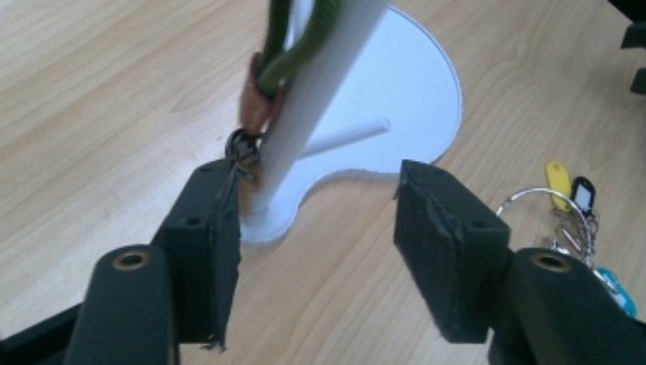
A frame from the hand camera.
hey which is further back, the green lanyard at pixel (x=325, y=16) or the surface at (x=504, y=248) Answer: That would be the green lanyard at pixel (x=325, y=16).
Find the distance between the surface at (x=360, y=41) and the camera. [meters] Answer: Depth: 0.13 m.
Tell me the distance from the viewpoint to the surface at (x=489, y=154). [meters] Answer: Roughly 0.37 m from the viewpoint.
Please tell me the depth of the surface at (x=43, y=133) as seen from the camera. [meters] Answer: About 0.25 m.
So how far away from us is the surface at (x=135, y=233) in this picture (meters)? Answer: Close to 0.25 m.
